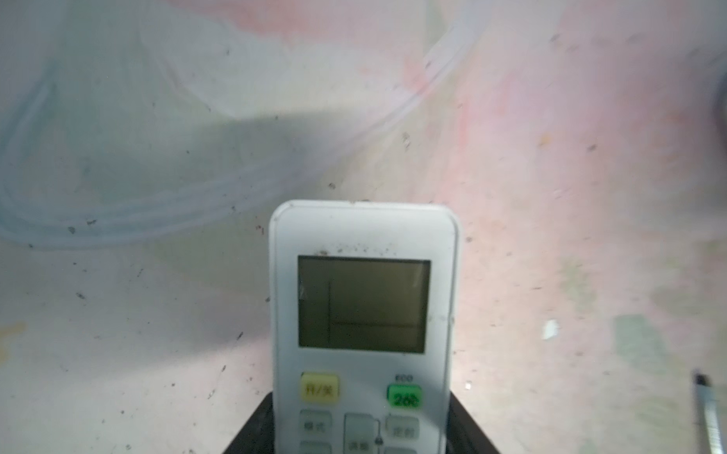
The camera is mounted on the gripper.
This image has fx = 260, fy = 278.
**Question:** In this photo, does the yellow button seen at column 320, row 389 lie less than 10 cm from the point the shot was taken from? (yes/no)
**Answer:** Yes.

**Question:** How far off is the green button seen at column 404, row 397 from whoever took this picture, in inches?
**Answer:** ~3 in.

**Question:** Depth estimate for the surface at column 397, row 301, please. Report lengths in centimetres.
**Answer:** ~7 cm.

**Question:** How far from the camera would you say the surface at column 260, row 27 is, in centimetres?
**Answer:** ~14 cm.

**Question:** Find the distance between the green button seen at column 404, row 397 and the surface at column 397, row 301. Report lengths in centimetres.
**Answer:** ~3 cm.

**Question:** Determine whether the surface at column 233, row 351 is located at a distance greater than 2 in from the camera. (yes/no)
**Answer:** Yes.

